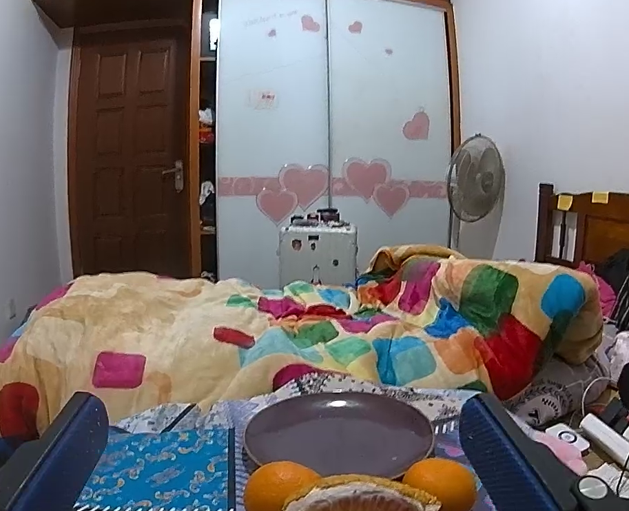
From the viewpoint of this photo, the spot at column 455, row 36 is 229 cm away.
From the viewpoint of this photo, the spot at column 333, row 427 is 44 cm away.
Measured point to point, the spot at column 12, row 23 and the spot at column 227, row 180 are 154 cm apart.
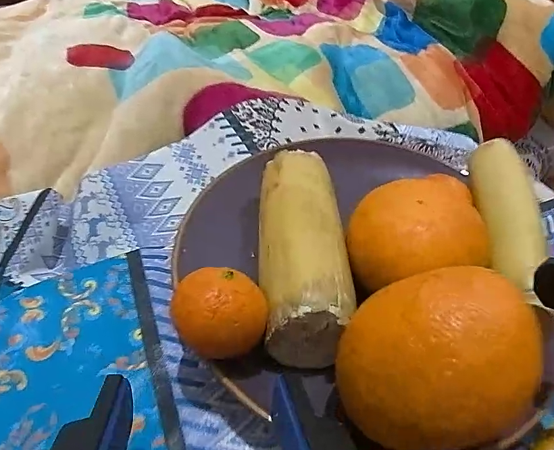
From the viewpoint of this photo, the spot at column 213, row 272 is 14 cm away.
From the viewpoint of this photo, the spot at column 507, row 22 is 50 cm away.
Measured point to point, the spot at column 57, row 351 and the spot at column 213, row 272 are 8 cm apart.
